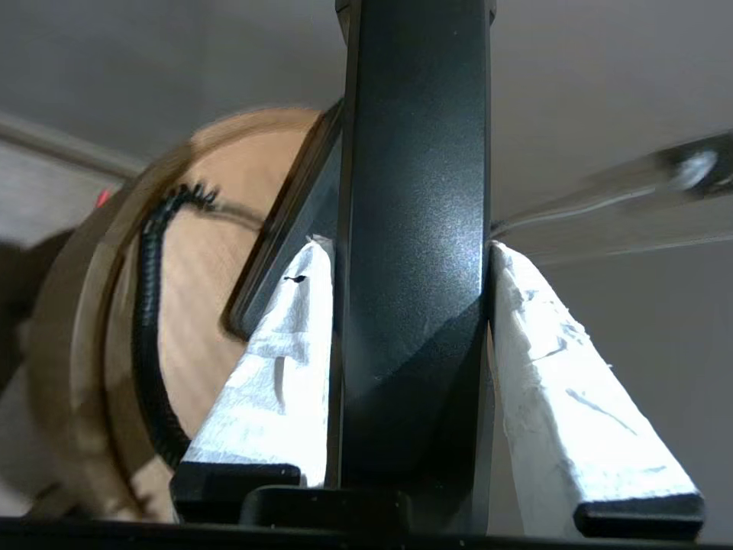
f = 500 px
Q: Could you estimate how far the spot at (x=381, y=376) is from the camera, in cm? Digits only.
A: 9.7
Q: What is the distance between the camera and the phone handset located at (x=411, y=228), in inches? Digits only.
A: 4.0
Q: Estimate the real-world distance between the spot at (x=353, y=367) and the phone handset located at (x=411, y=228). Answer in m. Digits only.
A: 0.030
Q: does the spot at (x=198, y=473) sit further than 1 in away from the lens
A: Yes
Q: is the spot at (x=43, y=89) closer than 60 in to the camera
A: Yes
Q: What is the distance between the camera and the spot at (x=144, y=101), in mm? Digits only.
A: 622
